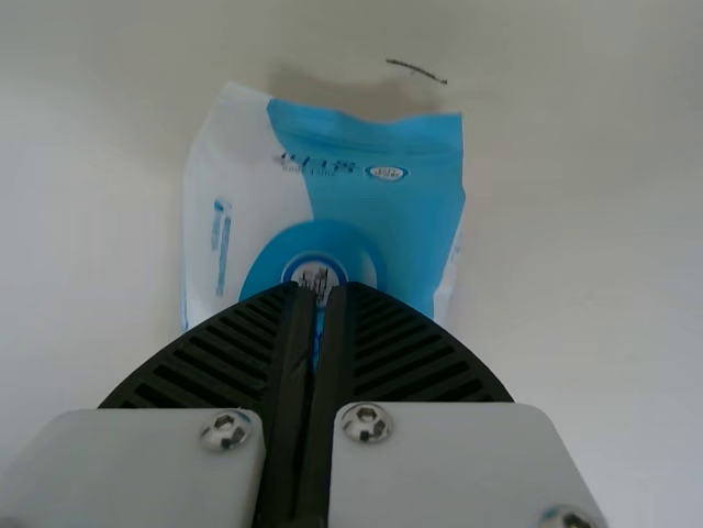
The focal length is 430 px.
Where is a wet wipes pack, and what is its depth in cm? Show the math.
Position in the image: (321, 198)
Opposite edges: (184, 206), (461, 209)
Apparent span = √((461 − 184)² + (209 − 206)²) = 277 px
Actual span ≈ 8.1 cm
Depth = focal length × actual span ÷ apparent span = 430 × 8.1 ÷ 277 = 12.6 cm
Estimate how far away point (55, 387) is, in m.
0.191
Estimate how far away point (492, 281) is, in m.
0.171
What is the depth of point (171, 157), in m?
0.162
